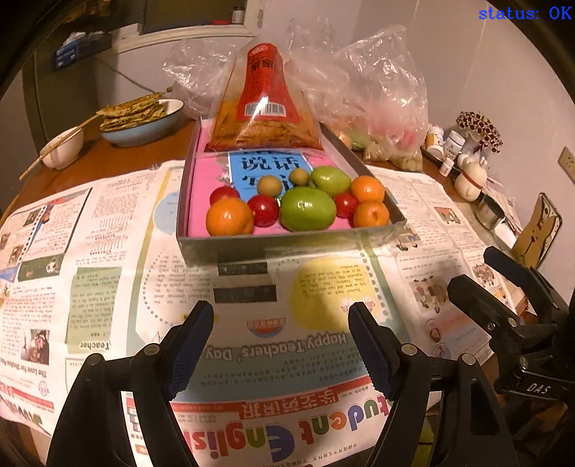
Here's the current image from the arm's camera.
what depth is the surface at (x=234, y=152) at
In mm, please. 300 mm
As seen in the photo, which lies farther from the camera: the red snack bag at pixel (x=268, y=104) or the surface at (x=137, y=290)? the red snack bag at pixel (x=268, y=104)
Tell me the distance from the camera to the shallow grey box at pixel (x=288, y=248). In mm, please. 192 mm
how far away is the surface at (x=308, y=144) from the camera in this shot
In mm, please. 316 mm
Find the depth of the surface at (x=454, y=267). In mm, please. 237 mm
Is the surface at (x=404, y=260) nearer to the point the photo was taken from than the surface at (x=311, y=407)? no
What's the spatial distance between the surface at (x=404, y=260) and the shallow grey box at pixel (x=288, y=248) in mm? 143 mm
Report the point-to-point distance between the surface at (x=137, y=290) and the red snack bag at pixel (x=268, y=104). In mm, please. 286 mm
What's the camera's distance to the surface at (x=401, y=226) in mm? 210 mm
